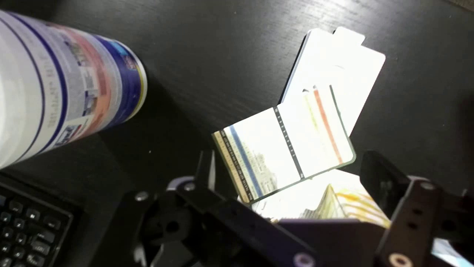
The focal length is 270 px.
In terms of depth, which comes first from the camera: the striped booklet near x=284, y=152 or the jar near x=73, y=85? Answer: the jar
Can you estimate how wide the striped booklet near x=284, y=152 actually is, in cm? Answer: 10.0 centimetres
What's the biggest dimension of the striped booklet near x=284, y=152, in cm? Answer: 15.1 centimetres
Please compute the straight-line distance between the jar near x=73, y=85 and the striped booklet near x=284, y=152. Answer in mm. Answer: 233 millimetres
